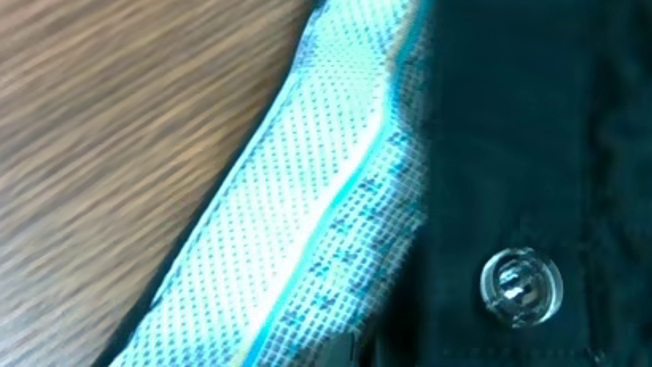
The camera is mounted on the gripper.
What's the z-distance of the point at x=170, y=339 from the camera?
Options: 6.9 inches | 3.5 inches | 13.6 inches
3.5 inches
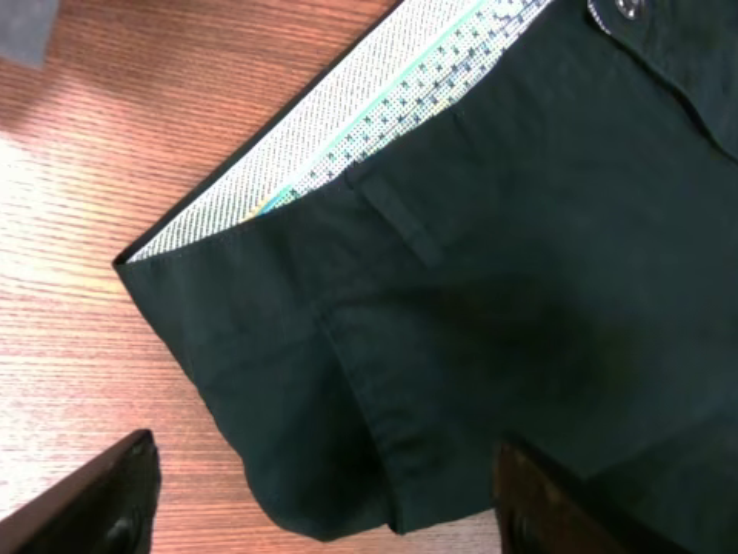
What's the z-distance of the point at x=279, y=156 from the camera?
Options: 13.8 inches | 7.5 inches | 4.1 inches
7.5 inches
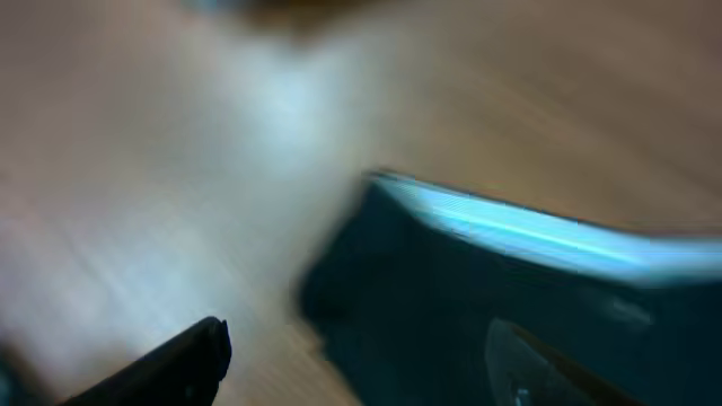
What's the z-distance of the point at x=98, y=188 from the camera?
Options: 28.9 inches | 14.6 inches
14.6 inches
